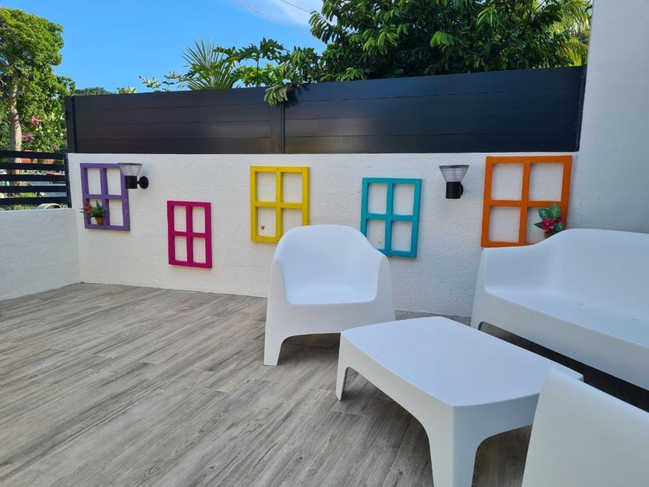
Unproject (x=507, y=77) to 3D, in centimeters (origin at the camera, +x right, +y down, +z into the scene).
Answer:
(129, -116, 288)

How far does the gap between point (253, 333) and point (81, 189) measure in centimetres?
254

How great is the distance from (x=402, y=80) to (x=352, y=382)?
2270 millimetres

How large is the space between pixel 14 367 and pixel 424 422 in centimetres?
215

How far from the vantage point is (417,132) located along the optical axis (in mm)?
3135

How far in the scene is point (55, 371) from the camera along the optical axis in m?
2.13

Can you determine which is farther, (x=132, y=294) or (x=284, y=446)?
(x=132, y=294)

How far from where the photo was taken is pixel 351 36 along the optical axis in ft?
14.3

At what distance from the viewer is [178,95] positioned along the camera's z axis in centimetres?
367

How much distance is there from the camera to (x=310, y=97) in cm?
336

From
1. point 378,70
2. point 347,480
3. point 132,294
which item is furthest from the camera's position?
point 378,70

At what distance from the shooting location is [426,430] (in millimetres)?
1262

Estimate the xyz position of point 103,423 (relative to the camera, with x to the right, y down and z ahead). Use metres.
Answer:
(-0.89, 0.73, 1.66)

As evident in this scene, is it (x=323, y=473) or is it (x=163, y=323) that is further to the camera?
(x=163, y=323)

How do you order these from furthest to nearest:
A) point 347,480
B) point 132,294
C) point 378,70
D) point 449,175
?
point 378,70
point 132,294
point 449,175
point 347,480

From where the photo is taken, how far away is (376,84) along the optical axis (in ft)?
10.5

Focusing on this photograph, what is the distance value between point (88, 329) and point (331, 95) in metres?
2.48

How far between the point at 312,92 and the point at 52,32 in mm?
17672

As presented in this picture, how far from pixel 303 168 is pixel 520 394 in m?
2.45

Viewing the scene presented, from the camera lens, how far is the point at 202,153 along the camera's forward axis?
12.0ft

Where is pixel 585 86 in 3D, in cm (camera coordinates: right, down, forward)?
(169, -101, 264)

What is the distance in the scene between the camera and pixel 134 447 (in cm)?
151

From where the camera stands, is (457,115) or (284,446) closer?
(284,446)
